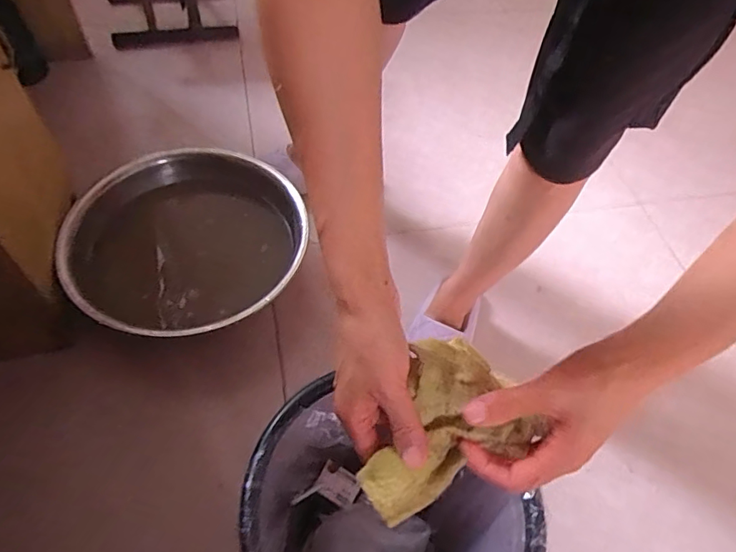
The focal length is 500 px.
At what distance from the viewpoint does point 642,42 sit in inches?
16.10

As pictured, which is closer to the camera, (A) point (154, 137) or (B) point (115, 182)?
(B) point (115, 182)

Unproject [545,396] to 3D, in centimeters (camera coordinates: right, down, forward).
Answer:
(10.6, 7.2, 29.8)

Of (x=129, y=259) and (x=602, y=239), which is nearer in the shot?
(x=129, y=259)

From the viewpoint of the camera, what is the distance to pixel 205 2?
1.353 metres

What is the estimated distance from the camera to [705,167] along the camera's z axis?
45.60 inches

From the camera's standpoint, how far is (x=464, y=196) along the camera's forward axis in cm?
106.6

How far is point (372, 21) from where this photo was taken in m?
0.302

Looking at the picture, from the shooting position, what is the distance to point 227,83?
1.172 metres

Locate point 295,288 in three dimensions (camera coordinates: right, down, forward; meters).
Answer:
(-0.125, 0.020, 0.854)

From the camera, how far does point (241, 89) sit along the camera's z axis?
1.154 metres

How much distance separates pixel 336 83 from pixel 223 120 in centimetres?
91.3

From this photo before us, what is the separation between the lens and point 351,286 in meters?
0.310

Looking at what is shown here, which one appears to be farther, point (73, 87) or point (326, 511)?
point (73, 87)

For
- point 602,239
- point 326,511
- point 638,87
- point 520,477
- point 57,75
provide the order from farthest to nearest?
1. point 57,75
2. point 602,239
3. point 326,511
4. point 638,87
5. point 520,477

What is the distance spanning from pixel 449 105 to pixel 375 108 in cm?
93.5

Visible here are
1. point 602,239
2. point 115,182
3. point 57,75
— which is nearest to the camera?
point 115,182

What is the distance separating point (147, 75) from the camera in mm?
1145

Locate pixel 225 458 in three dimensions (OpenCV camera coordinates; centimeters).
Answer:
(-20.8, 26.3, 72.7)

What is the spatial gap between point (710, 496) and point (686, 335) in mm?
646

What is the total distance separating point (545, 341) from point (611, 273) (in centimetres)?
21.9

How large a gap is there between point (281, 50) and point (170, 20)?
113.3 centimetres

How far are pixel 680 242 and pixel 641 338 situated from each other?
0.892 meters
